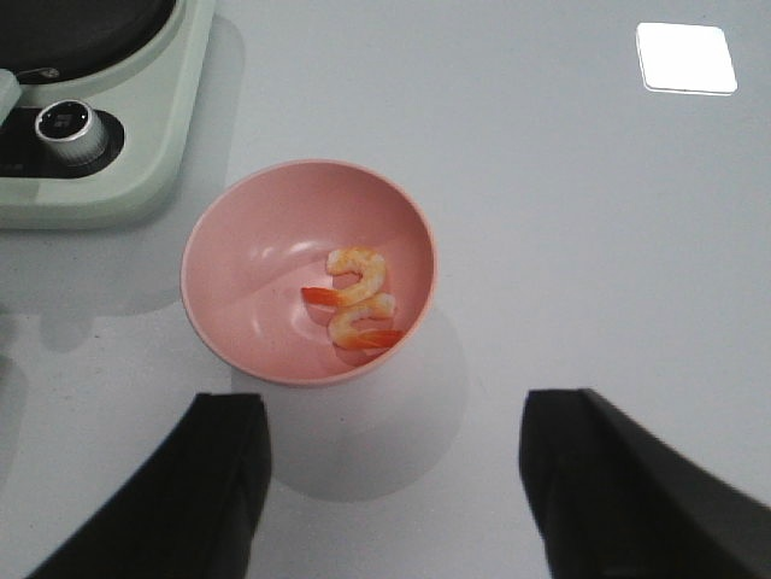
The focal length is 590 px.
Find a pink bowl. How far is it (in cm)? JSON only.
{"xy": [260, 241], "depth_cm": 35.9}
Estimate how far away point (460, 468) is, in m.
0.322
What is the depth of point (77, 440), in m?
0.329
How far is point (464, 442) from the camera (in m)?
0.329
